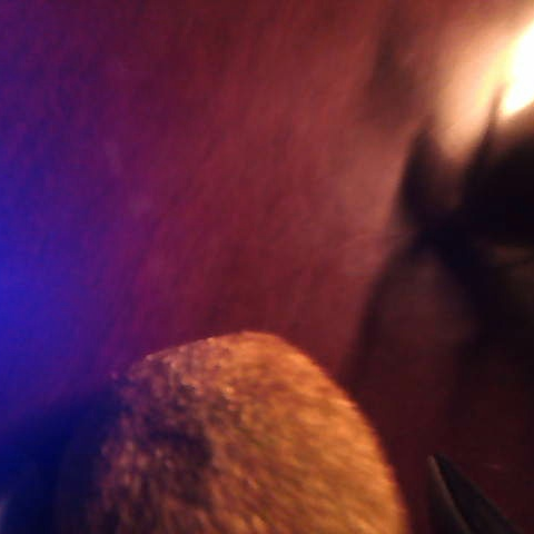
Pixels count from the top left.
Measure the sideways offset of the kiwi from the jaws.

0.1 cm right

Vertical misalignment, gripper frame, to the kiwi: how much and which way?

0.1 cm up

